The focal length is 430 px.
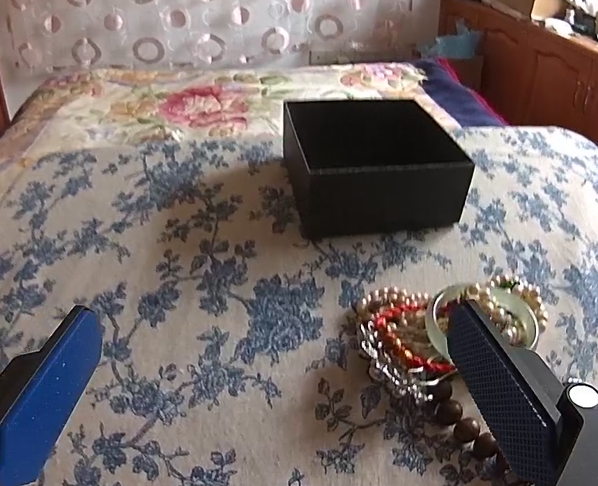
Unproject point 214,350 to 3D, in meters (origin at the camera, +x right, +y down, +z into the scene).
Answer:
(-0.047, 0.062, 0.236)

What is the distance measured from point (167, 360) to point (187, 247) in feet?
0.321

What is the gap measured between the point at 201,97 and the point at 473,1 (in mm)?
1505

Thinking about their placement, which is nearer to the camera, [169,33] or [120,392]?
[120,392]

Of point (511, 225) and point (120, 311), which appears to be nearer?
point (120, 311)

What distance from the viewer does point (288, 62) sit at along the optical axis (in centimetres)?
210.6

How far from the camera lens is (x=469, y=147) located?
43.1 cm

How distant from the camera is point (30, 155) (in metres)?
0.818

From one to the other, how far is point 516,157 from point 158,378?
406 millimetres

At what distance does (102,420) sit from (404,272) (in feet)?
0.690

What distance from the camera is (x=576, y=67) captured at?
4.139 ft

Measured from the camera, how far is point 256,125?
109.7 cm

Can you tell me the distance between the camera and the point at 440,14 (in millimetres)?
2054

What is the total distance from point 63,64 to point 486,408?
7.652 feet

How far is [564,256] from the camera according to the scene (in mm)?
298

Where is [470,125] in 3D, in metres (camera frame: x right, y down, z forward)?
(0.505, -0.330, 1.151)

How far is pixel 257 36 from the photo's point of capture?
1.985 meters

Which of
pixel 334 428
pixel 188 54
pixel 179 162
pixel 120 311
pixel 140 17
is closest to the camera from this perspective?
pixel 334 428

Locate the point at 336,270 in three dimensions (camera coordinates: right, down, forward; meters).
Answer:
(0.025, 0.019, 0.289)

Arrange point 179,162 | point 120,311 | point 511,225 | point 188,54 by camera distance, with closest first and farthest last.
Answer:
point 120,311
point 511,225
point 179,162
point 188,54

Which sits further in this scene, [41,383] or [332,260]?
[332,260]

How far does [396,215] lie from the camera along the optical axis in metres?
0.309

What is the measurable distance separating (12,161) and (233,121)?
1.909 feet
